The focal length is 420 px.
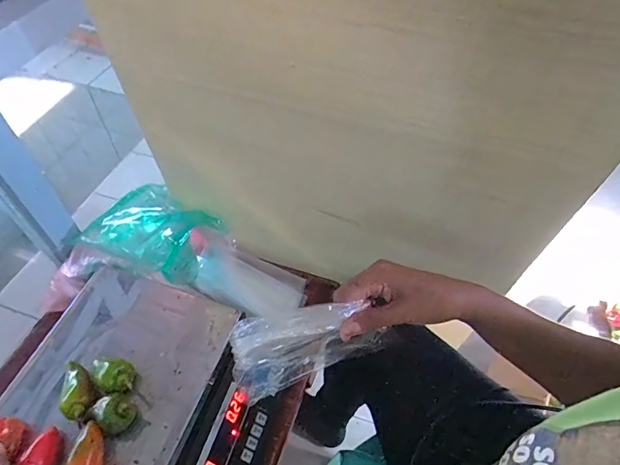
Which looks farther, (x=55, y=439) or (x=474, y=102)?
(x=55, y=439)

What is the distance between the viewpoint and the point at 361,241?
617 millimetres

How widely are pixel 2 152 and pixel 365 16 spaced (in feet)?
1.687

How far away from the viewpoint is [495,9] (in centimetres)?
30.6

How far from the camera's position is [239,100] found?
1.577ft

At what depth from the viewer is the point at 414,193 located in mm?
496

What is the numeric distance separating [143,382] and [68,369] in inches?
3.51

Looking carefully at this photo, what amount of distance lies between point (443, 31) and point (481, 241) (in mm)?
282

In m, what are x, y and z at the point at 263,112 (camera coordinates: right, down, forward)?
(-0.054, -0.137, 0.485)

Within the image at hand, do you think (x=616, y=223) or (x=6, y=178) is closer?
(x=6, y=178)

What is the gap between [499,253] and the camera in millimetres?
539

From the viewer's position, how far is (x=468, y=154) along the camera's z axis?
0.422 meters

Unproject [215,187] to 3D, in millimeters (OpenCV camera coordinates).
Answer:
(-142, -68, 632)

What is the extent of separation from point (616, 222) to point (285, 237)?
1240 millimetres

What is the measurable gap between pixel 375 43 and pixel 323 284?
18.06 inches

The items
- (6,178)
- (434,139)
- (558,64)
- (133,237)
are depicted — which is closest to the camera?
(558,64)

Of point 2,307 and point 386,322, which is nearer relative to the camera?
point 386,322

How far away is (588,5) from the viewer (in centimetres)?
28.5

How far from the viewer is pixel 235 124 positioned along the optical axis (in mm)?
513

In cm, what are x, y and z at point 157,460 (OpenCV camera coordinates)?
(-17.1, 25.6, 47.5)

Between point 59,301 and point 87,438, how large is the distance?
1.027ft

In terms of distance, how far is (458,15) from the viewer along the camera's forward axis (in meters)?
0.318

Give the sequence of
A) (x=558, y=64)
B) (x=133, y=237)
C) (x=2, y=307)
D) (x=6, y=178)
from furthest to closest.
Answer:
(x=2, y=307), (x=133, y=237), (x=6, y=178), (x=558, y=64)
